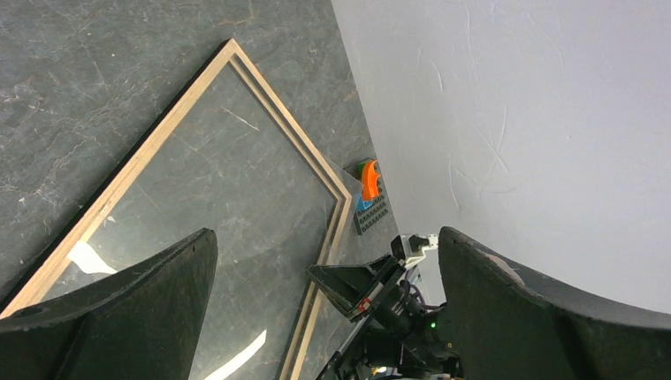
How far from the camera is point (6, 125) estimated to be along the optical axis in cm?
29.4

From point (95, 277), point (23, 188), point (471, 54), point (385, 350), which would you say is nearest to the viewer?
point (23, 188)

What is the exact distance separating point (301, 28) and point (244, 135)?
10.70 inches

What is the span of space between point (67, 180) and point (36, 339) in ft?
1.08

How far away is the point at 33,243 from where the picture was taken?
298mm

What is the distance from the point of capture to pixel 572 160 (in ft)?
2.33

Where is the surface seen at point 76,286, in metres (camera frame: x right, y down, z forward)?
(-0.220, 0.082, 0.319)

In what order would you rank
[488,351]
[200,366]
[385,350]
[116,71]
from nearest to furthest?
1. [488,351]
2. [116,71]
3. [200,366]
4. [385,350]

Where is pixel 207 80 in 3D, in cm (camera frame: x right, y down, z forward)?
(-15.2, -12.9, 44.6)

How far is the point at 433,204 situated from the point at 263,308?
0.50m

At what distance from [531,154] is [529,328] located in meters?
0.75

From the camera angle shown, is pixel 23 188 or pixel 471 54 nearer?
pixel 23 188

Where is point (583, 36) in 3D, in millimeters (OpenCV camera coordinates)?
(420, -260, 642)

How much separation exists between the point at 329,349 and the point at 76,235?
419 mm

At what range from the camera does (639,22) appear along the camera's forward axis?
60.4 centimetres

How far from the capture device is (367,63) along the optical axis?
2.711 ft

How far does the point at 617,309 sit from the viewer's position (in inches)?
2.84

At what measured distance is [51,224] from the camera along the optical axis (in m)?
0.31

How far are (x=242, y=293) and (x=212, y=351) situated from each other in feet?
0.24

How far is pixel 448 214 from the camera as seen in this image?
85.6 cm

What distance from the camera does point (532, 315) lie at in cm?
7.9

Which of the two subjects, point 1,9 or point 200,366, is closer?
point 1,9

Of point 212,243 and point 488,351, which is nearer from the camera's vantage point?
point 488,351
